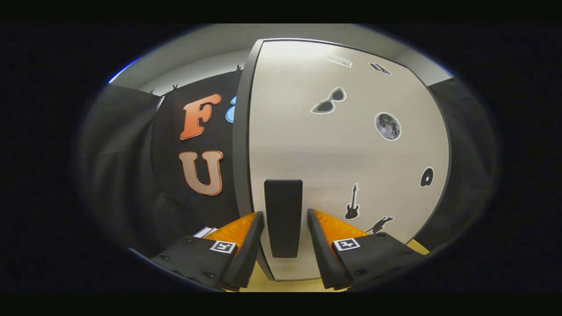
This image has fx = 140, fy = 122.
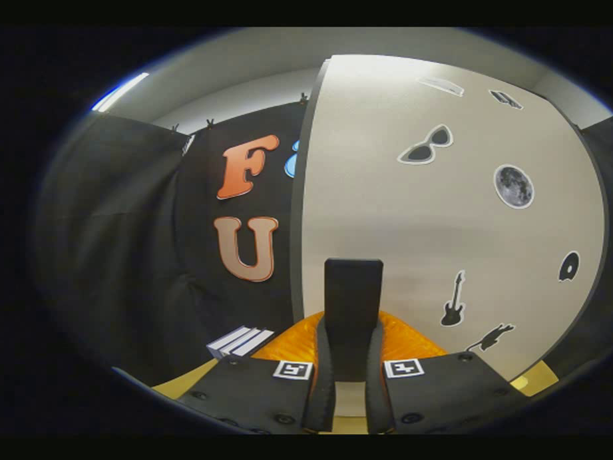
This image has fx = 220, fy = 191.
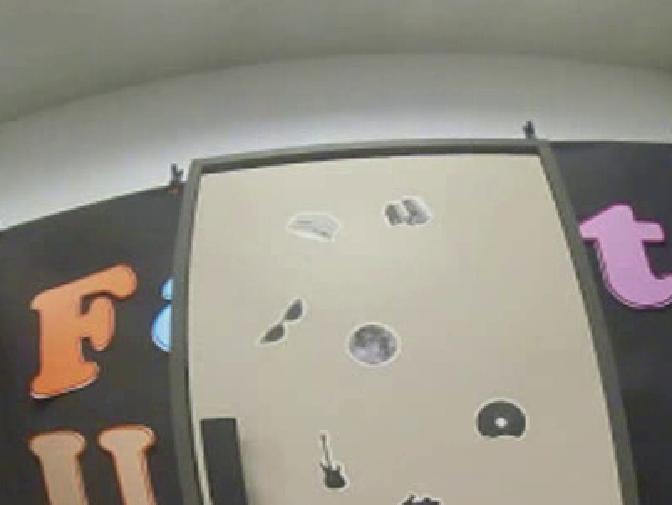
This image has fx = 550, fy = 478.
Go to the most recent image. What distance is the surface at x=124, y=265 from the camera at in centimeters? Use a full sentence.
The camera is separated from the surface at x=124, y=265 by 124 centimetres.

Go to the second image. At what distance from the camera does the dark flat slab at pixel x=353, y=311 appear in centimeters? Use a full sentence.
The camera is separated from the dark flat slab at pixel x=353, y=311 by 10 centimetres.

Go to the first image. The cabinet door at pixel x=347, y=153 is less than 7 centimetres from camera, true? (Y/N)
N

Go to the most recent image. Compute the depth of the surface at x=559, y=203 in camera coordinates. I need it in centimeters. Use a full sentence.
The distance between the lens and the surface at x=559, y=203 is 41 centimetres.

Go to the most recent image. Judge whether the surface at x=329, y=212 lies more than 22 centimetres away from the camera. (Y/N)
Y

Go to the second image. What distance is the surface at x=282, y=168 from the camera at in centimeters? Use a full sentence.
Along the camera's viewing axis, the surface at x=282, y=168 is 81 centimetres out.

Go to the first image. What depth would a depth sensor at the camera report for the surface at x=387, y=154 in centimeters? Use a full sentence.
The distance between the lens and the surface at x=387, y=154 is 13 centimetres.

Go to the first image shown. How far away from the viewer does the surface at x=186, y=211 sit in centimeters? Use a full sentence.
From where the picture was taken, the surface at x=186, y=211 is about 68 centimetres away.

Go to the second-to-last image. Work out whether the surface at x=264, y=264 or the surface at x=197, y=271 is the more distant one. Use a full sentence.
Between the surface at x=264, y=264 and the surface at x=197, y=271, the more distant from the lens is the surface at x=197, y=271.

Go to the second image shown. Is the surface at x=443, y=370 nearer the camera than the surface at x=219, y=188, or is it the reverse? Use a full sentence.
Between the surface at x=443, y=370 and the surface at x=219, y=188, the one closer to the camera is the surface at x=443, y=370.

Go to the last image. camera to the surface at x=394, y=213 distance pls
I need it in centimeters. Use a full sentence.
The camera sees the surface at x=394, y=213 at a depth of 42 centimetres.

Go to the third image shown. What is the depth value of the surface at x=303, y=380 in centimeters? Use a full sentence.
The estimated depth of the surface at x=303, y=380 from the camera is 36 centimetres.

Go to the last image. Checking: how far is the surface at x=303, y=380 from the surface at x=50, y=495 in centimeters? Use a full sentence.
In the real scene, the surface at x=303, y=380 and the surface at x=50, y=495 are separated by 91 centimetres, point to point.

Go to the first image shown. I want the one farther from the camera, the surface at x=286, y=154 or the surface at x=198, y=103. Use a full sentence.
Ranking the surface at x=286, y=154 and the surface at x=198, y=103 by depth, the farther comes out as the surface at x=198, y=103.

